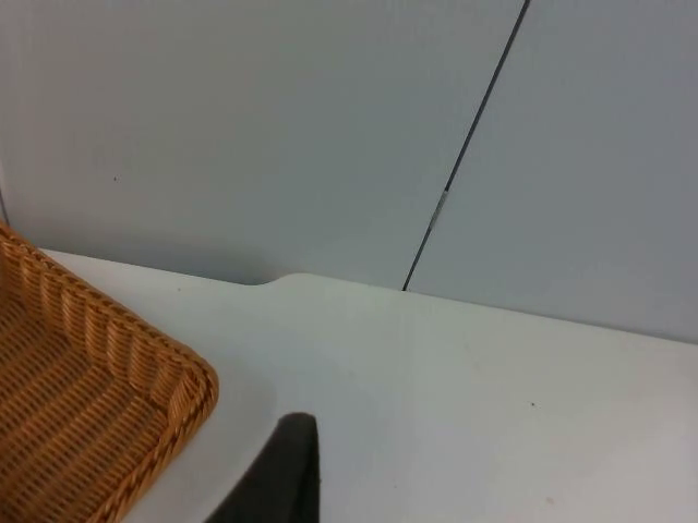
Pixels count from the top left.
Input: What's the length of the vector from the wall at 274,132 to the point at 573,235? Round it.
Output: 29 cm
Input: The point at 525,44: less than 100 cm from camera?
Output: yes
Input: Estimate how far the point at 189,226 lies from the point at 525,44 in the physical scene. Round it.
Output: 34 cm
Input: Estimate the camera's range to the point at 248,481. Round it.
Output: 9 cm
Input: Which one is deeper in the image, the point at 189,226 or the wall at 274,132?
Output: the point at 189,226
Input: The point at 634,96 is how far from the camera? Round it.
Output: 50 cm
Input: Looking at this photo, what's the depth of the point at 573,235? Round it.
Output: 62 cm
Input: Kindly provide the distance between the point at 248,481 and the point at 459,214. Round it.
Output: 53 cm
